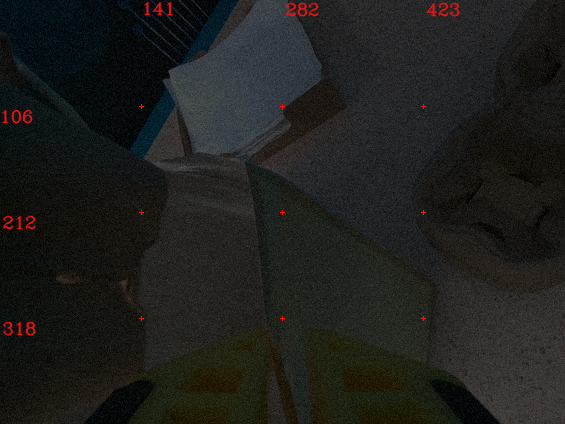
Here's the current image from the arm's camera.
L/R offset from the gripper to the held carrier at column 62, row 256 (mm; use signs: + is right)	-42
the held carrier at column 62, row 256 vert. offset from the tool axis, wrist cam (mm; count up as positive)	37
